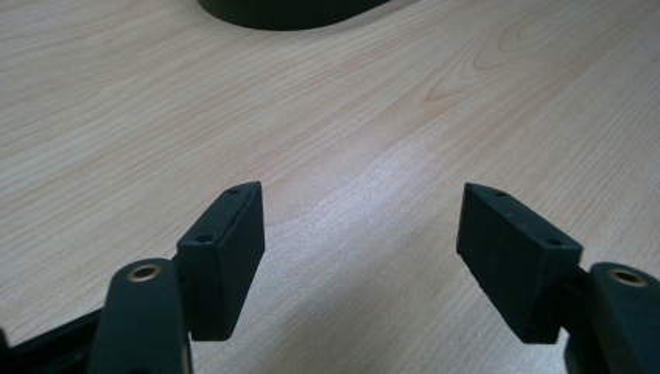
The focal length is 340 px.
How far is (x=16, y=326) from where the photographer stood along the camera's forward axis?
0.386 ft

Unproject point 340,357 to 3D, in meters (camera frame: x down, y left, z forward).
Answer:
(0.057, -0.003, 0.114)

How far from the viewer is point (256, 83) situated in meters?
0.20

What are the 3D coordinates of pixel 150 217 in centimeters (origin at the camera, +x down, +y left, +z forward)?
(1.3, 7.7, 14.4)

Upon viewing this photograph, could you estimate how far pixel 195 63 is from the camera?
20.8 cm

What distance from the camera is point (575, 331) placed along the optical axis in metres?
0.07

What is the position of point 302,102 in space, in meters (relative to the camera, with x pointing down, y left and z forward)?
(-0.048, 0.015, 0.189)

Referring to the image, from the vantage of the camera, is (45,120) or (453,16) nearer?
(45,120)

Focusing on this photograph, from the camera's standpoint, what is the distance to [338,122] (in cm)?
18.0

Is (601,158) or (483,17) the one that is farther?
(483,17)

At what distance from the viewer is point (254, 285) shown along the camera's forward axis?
0.13 metres

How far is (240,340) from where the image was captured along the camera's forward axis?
0.382ft

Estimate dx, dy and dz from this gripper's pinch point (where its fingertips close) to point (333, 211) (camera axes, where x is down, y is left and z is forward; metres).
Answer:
(0.003, 0.008, 0.034)

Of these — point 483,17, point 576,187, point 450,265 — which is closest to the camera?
point 450,265

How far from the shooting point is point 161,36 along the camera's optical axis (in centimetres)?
22.5

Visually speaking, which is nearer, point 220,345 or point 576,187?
point 220,345

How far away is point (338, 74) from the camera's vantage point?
0.20 m

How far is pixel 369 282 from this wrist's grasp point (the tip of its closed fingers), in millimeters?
33

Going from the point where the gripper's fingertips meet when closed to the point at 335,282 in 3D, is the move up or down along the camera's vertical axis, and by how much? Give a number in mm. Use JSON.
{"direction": "down", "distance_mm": 29}

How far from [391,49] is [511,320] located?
0.19 m

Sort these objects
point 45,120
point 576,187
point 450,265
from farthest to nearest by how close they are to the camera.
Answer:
1. point 45,120
2. point 576,187
3. point 450,265

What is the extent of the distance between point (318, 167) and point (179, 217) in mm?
65

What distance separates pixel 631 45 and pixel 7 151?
372 millimetres

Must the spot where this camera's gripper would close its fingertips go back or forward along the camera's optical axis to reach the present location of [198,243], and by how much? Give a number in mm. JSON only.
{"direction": "back", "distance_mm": 45}

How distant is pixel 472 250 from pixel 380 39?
0.18 m

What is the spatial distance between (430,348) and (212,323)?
0.08m

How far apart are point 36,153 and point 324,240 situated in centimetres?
14.8
